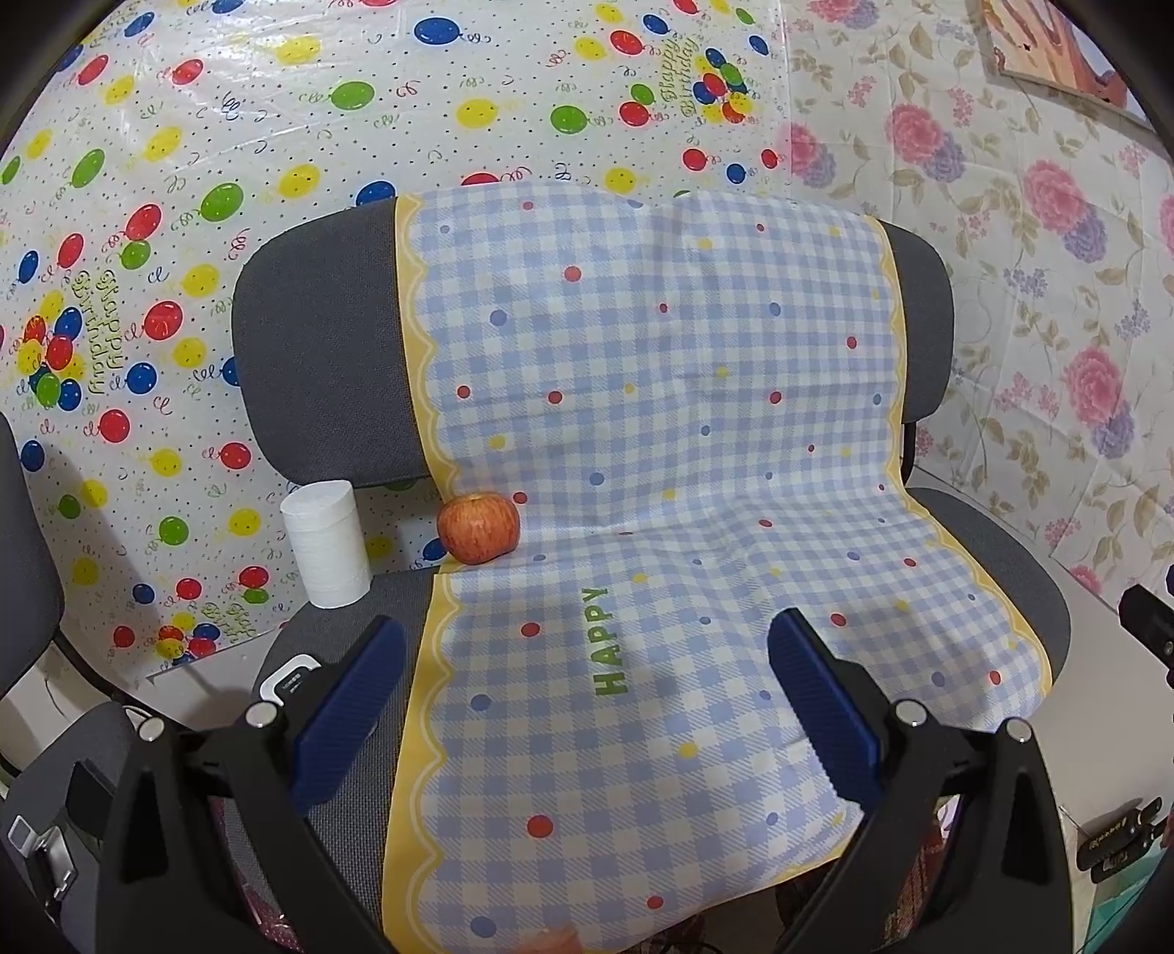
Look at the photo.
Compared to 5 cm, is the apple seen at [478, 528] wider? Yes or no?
yes
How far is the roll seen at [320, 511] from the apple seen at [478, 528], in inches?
about 5.8 in
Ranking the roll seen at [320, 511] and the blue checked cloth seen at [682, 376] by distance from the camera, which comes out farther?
the blue checked cloth
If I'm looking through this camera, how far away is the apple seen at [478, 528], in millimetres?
about 414 mm
